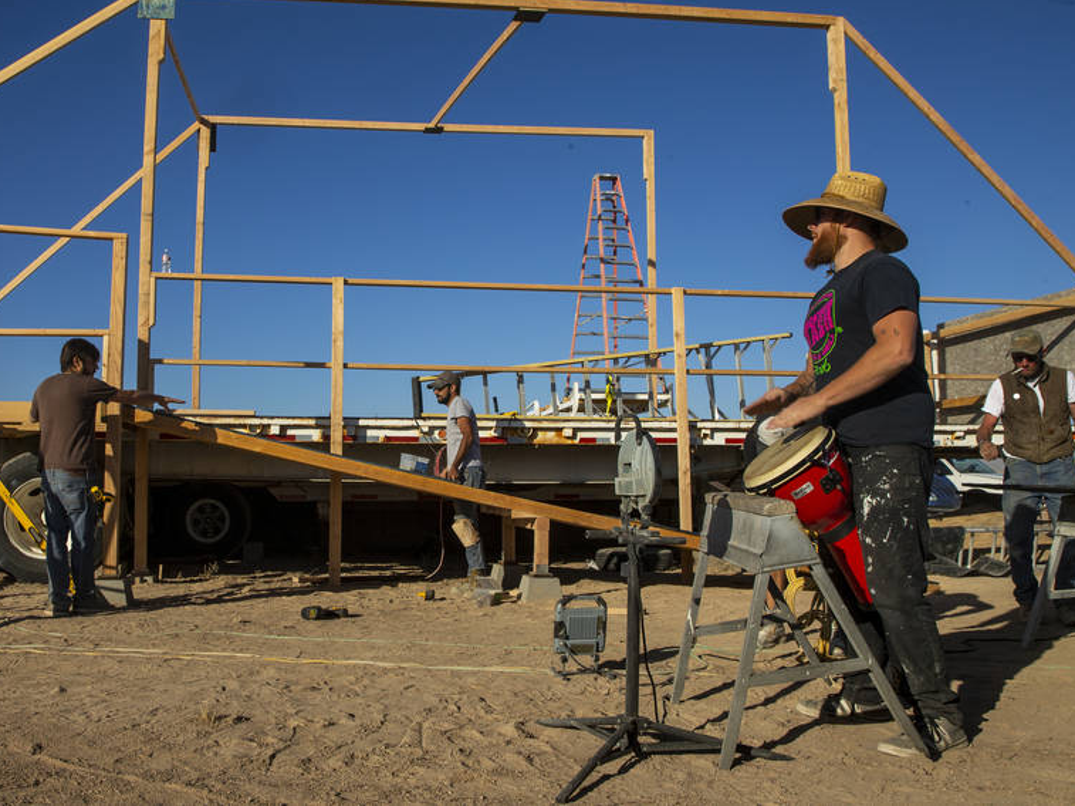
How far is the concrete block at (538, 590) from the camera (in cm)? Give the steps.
Edge pixels: (519, 588), (561, 588)
Real span ≈ 31.1 cm
Span in the image = 561 - 519 = 42 px
Focal length ≈ 990 px
Distance from the camera = focal length * real span / span in the image = 990 * 31.1 / 42 = 733.1 cm
